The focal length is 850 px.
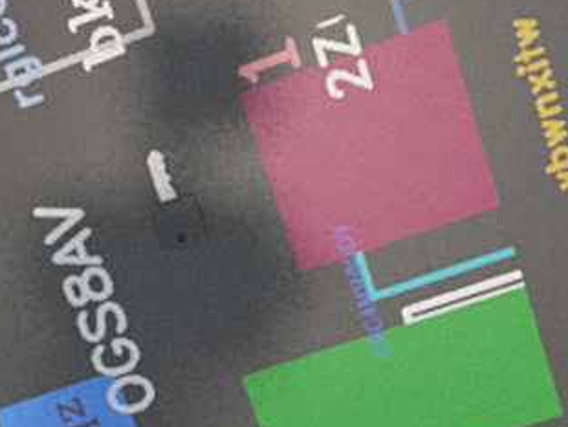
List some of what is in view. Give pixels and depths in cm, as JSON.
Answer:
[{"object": "key", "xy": [173, 211], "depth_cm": 34.1}]

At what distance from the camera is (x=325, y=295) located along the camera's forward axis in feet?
1.15

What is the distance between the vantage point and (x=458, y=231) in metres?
0.35

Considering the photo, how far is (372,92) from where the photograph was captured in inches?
13.37

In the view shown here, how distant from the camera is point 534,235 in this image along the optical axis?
0.35m

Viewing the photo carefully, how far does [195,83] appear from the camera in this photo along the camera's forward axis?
33.8 cm

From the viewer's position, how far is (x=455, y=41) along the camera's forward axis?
1.108 ft

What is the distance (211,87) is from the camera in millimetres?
338
